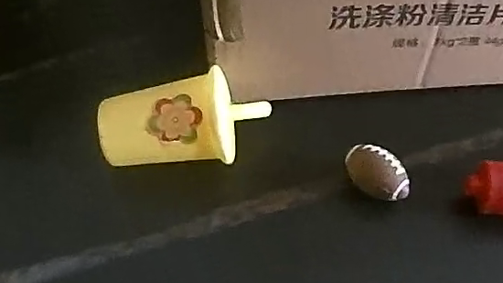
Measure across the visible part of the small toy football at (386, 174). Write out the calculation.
True size ≈ 2.8 cm
Edges: (345, 166), (409, 179)
Size in the image = √((409 − 345)² + (179 − 166)²) = 65 px
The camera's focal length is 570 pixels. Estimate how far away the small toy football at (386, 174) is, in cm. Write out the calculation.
Depth = focal length × true size ÷ size in the image = 570 × 2.8 ÷ 65 = 24.6 cm
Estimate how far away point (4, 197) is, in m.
0.239
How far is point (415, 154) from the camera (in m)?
0.266
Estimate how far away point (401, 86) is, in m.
0.283
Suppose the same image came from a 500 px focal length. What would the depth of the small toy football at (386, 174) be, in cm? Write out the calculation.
Depth = focal length × true size ÷ size in the image = 500 × 2.8 ÷ 65 = 21.5 cm
